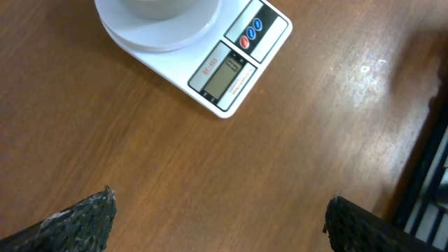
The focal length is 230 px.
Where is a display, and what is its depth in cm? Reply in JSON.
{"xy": [229, 69], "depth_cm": 26.6}
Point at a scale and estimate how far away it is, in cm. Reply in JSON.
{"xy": [211, 47], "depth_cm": 26.5}
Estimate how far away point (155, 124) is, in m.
0.270
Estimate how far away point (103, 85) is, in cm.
27.4
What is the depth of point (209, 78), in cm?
26.2
